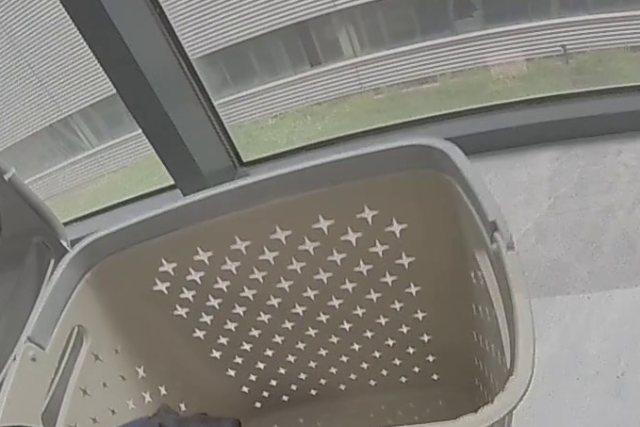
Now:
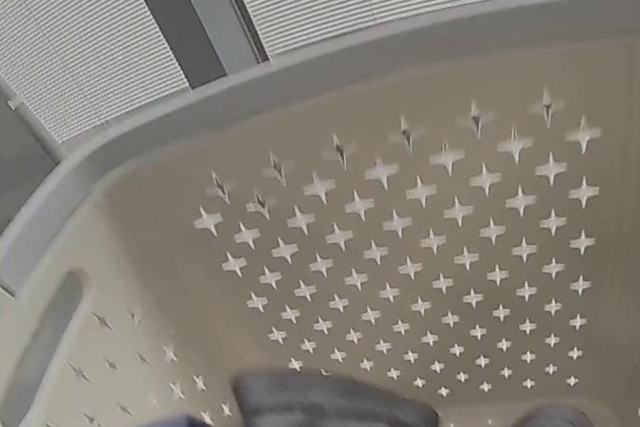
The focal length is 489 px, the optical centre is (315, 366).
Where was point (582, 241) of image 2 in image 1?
[413, 288]
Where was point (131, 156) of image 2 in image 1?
[108, 250]
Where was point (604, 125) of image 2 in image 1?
[408, 222]
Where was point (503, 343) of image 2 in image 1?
[376, 353]
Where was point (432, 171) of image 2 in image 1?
[301, 253]
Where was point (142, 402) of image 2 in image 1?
[124, 406]
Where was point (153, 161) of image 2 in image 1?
[123, 253]
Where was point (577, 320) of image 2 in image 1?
[424, 337]
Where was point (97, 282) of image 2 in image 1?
[91, 332]
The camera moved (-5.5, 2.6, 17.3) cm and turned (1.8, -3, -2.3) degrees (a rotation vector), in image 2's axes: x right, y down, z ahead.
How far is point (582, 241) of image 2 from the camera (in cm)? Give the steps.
Match in image 1: (413, 288)
Lens distortion: too large to triangulate
Depth by eye: about 29.4 cm
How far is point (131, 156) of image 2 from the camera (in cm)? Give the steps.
Match in image 1: (108, 250)
Lens distortion: too large to triangulate
Depth by eye: about 27.8 cm
